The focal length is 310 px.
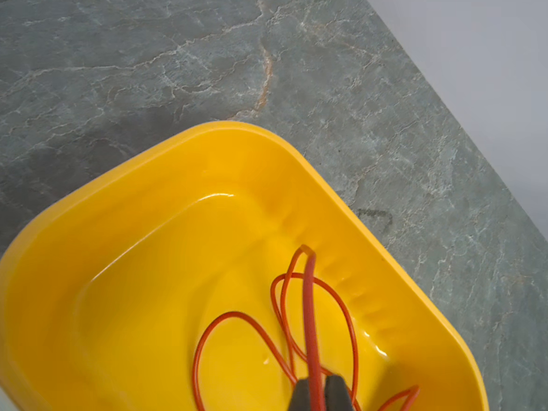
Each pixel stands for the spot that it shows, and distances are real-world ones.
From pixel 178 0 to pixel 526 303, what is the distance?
0.462m

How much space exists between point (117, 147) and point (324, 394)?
21.2 cm

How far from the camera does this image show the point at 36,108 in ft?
0.745

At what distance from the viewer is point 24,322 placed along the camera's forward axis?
0.134 m

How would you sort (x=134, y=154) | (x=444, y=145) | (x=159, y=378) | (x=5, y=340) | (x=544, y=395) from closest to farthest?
(x=5, y=340) < (x=159, y=378) < (x=134, y=154) < (x=544, y=395) < (x=444, y=145)

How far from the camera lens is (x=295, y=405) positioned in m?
0.078

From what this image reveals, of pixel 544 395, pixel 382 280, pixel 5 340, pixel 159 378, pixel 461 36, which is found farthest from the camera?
pixel 461 36

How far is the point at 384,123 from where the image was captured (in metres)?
0.348

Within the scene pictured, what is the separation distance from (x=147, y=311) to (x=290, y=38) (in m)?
0.288

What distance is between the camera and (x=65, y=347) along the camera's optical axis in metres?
0.165

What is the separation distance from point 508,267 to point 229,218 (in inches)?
12.63

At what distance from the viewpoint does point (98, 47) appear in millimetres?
261

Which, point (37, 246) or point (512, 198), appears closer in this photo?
point (37, 246)

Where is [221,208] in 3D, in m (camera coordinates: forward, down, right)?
(0.235, 0.003, -0.036)

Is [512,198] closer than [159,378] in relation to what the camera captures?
No

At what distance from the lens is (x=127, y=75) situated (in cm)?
26.0

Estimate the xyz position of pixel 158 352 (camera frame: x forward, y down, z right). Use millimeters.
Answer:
(188, 79, -65)

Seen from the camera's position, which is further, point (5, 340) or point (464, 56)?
point (464, 56)

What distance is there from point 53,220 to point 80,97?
0.131 m

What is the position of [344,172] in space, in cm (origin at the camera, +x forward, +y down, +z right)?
(29.8, -2.9, 6.9)

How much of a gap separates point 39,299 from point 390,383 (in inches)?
8.68

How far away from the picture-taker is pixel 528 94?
15.14 inches

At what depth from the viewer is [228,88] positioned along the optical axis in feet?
0.949
